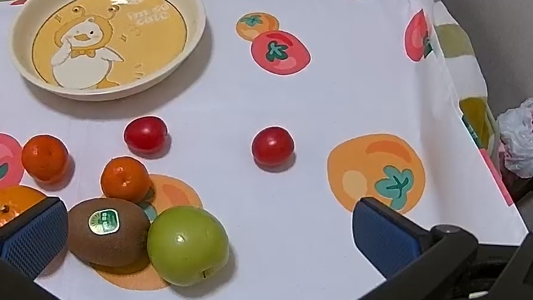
### Would the kiwi get closer to the centre if the camera's view shifted left?
Yes.

### On the horizontal interval spanning the centers of the green fruit at pixel (188, 245) and the kiwi, which end, left or right, is the green fruit at pixel (188, 245) at?
Right.

### If the green fruit at pixel (188, 245)'s image x-coordinate (increasing rightward) were mistakenly reported using the cherry tomato at pixel (271, 147)'s, would the value be too small or too large?
Too large.

